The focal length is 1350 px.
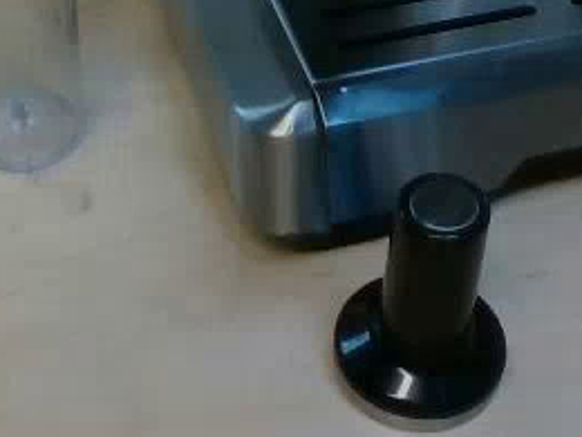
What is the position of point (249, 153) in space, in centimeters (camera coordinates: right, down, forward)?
(-1.2, -1.9, 39.9)

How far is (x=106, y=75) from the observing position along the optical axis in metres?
0.477

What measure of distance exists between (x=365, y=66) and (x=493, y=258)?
7.6 centimetres

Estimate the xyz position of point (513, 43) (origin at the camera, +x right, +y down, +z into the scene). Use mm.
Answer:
(67, -53, 412)

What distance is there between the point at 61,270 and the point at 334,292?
84 millimetres

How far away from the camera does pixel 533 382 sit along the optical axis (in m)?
0.396

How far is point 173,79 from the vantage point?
0.477 metres

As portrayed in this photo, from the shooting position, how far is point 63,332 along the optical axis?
1.316 ft

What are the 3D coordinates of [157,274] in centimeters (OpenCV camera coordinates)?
(-4.1, 1.7, 41.8)

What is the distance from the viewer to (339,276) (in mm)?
420

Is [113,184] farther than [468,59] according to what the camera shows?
Yes

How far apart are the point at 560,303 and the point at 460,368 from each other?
5.0 centimetres

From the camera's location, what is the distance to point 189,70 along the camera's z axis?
45.1cm

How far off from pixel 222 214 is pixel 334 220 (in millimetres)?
42

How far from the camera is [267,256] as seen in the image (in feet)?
1.389

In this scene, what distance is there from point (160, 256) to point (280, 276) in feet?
0.126

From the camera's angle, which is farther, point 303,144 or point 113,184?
point 113,184

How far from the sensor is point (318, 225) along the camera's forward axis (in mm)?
412

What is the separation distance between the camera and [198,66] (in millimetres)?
435

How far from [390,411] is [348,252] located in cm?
6.4
